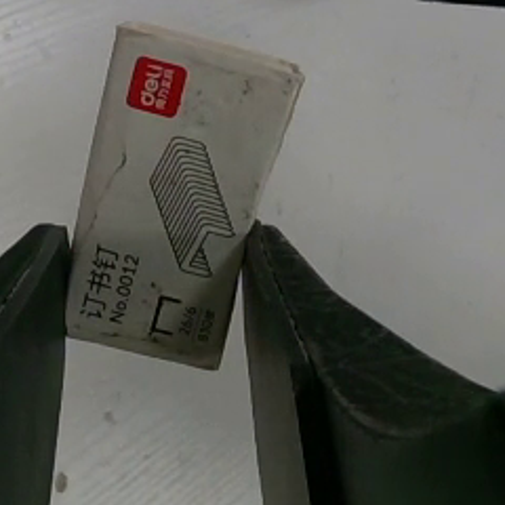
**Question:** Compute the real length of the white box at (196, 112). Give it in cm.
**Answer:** 5.3 centimeters

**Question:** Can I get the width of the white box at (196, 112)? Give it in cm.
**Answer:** 2.8 centimeters

